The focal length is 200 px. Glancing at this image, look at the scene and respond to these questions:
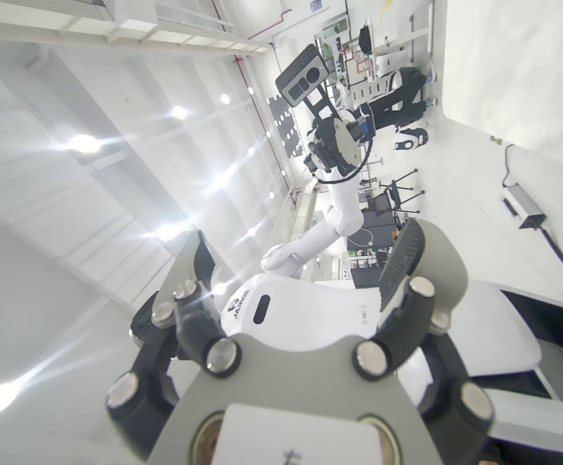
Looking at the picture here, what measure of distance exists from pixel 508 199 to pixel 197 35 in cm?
666.6

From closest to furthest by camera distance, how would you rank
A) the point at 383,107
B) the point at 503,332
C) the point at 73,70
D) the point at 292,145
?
the point at 503,332, the point at 383,107, the point at 73,70, the point at 292,145

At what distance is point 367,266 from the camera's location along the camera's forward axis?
514.7 centimetres

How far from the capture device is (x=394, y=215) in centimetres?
454.9

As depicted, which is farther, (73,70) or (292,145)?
(292,145)

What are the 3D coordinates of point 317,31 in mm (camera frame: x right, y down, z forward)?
(524, -5030, 5319)

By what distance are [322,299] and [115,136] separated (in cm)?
573.1

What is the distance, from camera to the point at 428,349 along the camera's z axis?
0.07 meters

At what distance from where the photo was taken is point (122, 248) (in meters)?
4.11

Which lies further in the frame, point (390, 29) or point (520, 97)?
point (390, 29)

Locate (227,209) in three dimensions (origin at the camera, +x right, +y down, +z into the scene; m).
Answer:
(-2.073, -0.230, 5.735)

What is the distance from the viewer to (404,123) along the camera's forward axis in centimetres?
254.7

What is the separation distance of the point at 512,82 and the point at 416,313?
480 millimetres

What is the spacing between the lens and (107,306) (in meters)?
3.89

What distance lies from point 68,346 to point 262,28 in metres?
8.53

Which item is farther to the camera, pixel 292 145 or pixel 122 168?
pixel 292 145

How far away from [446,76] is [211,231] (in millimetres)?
5528

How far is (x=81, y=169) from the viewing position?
3802 mm

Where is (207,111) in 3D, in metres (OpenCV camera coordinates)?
(-2.564, -2.997, 5.530)

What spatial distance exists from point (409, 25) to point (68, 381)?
7655 millimetres

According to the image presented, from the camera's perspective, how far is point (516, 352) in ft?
0.91

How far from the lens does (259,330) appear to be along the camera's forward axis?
40.4cm

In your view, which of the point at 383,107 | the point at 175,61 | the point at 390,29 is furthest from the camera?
the point at 175,61
